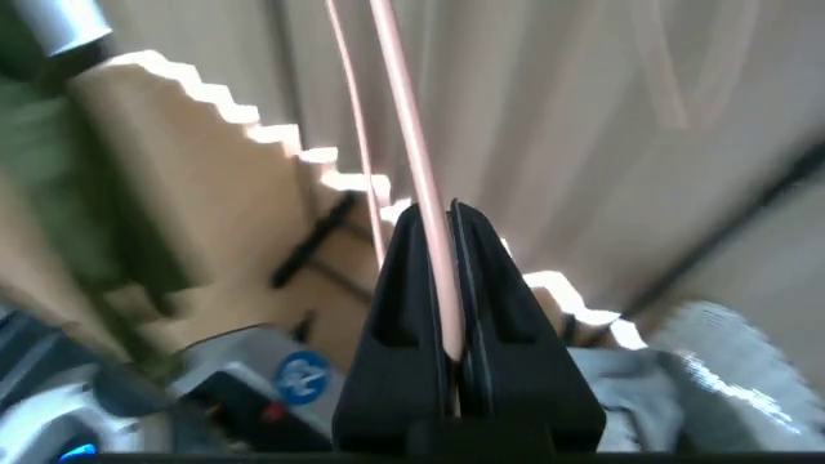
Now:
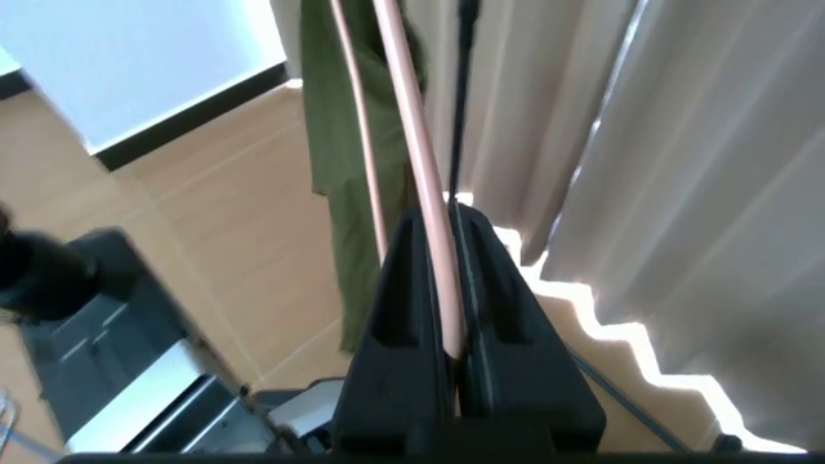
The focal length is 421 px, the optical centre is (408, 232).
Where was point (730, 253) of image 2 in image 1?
[546, 145]
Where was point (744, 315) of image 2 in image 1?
[569, 200]
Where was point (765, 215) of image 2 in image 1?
[561, 103]
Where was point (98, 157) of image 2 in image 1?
out of view
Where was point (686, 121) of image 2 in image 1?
[488, 26]
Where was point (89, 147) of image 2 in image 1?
out of view
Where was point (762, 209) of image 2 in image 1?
[558, 98]
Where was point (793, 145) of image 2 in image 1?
[566, 34]
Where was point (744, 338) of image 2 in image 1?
[573, 221]
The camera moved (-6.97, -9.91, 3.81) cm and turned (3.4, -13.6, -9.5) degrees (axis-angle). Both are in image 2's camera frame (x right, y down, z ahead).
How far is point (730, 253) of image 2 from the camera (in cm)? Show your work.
In image 1: (546, 145)
Lens distortion: small
Without the rotation = (546, 145) rotated by (-3.4, 13.6, 9.5) degrees = (679, 197)
Parallax in y = 197 − 253 = -56 px
Pixels from centre = 197 − 232 = -35 px
Depth = (focal length × move down − pixels from centre × move ahead) / parallax = (421 × (-9.91) − (-35) × 3.81) / (-56) = (-4172.11 − (-133.35)) / (-56) = -4038.76 / (-56) = 72.1 cm
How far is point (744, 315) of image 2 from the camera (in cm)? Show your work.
In image 1: (569, 200)
Lens distortion: small
Without the rotation = (569, 200) rotated by (-3.4, 13.6, 9.5) degrees = (698, 262)
Parallax in y = 262 − 315 = -53 px
Pixels from centre = 262 − 232 = 30 px
Depth = (focal length × move down − pixels from centre × move ahead) / parallax = (421 × (-9.91) − 30 × 3.81) / (-53) = (-4172.11 − 114.3) / (-53) = -4286.41 / (-53) = 80.9 cm
